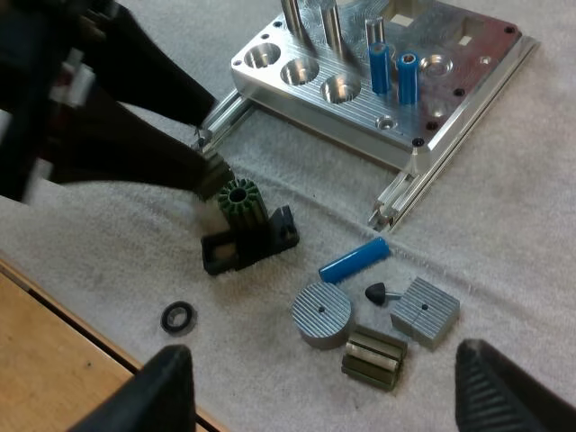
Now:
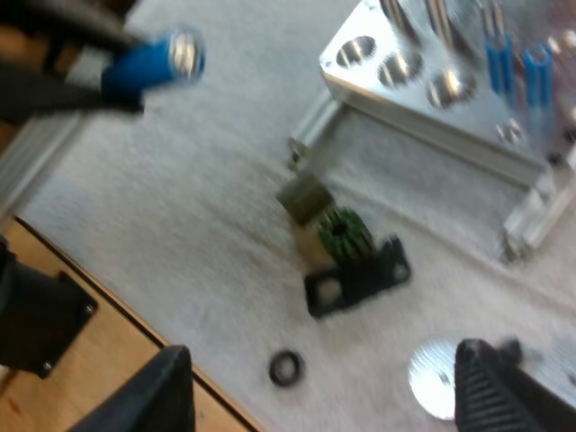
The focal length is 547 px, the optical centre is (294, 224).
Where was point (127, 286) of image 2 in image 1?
[19, 251]
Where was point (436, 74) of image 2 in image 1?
[328, 76]
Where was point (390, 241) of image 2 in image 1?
[282, 209]
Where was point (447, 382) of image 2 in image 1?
[323, 311]
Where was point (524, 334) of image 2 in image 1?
[389, 281]
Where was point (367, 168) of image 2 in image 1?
[266, 156]
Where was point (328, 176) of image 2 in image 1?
[231, 160]
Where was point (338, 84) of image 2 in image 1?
[246, 80]
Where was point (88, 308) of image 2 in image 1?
out of view
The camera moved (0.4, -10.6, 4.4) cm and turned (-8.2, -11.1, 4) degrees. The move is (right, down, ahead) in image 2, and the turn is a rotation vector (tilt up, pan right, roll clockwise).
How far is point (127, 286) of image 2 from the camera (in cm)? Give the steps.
Same point in image 1: (19, 251)
Lens distortion: small
Corrected for the turn = (19, 251) rotated by (8.2, 11.1, -4) degrees = (141, 188)
Shift in y = 188 - 286 = -98 px
Pixels from centre = 188 - 224 = -36 px
Depth = (focal length * move down - pixels from centre * move ahead) / shift = (547 * (-10.6) - (-36) * 4.4) / (-98) = (-5798.2 - (-158.4)) / (-98) = -5639.8 / (-98) = 57.5 cm
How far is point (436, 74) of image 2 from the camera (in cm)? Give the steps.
Same point in image 1: (328, 76)
Lens distortion: small
Corrected for the turn = (328, 76) rotated by (8.2, 11.1, -4) degrees = (428, -24)
Shift in y = -24 - 74 = -98 px
Pixels from centre = -24 - 224 = -248 px
Depth = (focal length * move down - pixels from centre * move ahead) / shift = (547 * (-10.6) - (-248) * 4.4) / (-98) = (-5798.2 - (-1091.2)) / (-98) = -4707 / (-98) = 48.0 cm
